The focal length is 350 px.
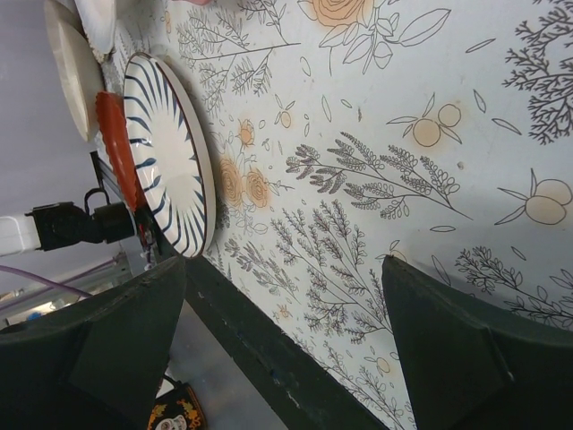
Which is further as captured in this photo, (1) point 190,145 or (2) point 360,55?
(1) point 190,145

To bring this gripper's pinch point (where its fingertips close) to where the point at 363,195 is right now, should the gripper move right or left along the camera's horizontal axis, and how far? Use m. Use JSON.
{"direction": "right", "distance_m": 0.039}

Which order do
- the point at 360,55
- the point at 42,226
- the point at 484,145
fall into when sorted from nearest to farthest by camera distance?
the point at 484,145 → the point at 360,55 → the point at 42,226

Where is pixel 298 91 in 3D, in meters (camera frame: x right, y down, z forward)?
(0.006, -0.067, 0.185)

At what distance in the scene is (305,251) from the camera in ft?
0.734

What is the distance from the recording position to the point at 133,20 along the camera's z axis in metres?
0.350

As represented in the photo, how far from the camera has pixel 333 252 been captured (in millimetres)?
202

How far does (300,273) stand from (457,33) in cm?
16.3

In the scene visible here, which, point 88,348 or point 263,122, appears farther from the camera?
point 263,122

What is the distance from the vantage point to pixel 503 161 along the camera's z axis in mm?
115

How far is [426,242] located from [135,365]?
0.118 meters

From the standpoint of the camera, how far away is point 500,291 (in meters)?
0.128

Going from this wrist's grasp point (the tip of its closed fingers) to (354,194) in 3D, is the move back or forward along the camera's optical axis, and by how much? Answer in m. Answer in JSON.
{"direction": "forward", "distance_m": 0.026}

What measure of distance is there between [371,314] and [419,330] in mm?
86

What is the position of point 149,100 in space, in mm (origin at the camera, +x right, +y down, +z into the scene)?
(-139, -120, 355)

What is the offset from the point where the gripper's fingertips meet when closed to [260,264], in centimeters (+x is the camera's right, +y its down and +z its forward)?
(-1.9, 1.7, 13.1)

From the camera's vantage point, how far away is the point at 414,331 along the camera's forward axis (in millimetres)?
111

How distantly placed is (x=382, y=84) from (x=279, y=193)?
0.339 ft

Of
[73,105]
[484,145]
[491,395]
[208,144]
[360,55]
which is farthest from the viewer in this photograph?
[73,105]

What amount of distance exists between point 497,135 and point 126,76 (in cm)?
35.9

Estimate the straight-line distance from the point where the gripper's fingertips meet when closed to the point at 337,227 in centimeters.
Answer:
5.4

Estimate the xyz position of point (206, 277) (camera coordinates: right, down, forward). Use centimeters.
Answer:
(-9.2, 6.7, 40.3)

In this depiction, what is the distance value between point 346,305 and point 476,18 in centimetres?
15.1

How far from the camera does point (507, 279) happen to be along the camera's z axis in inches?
4.92

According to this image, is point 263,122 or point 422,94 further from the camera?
point 263,122

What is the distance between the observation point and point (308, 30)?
0.547 ft

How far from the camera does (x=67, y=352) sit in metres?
0.069
